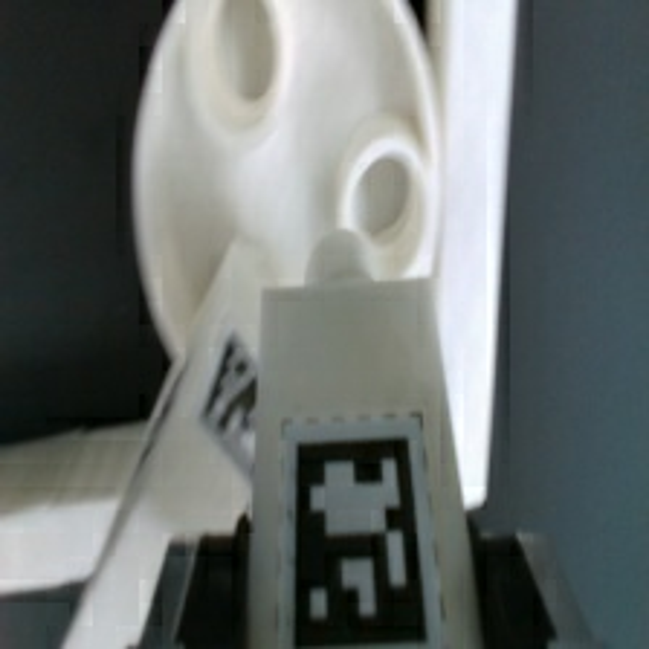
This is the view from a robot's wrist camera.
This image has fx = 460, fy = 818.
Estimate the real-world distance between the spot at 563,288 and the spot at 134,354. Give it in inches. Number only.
7.2
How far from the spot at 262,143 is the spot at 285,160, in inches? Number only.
0.4
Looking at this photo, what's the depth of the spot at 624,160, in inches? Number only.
7.1
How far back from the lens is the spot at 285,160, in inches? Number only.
6.7
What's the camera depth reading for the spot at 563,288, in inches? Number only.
7.6
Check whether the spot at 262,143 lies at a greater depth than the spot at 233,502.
Yes
